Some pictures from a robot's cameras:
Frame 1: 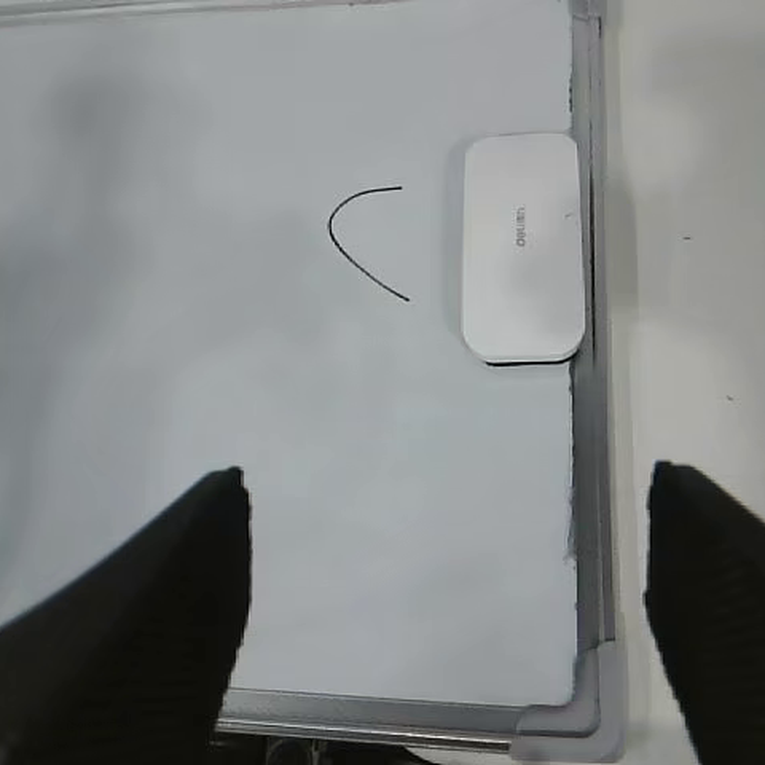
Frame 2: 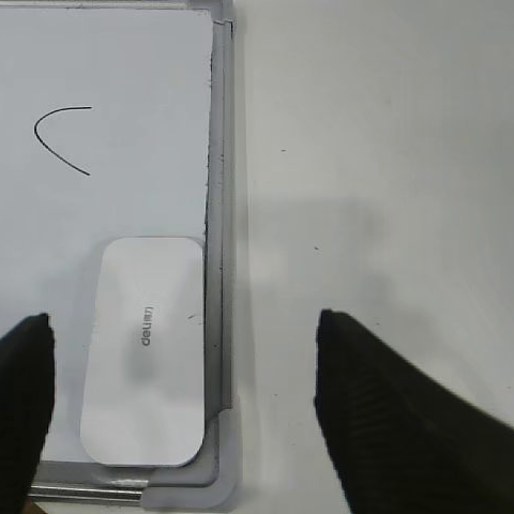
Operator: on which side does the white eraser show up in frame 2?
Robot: left
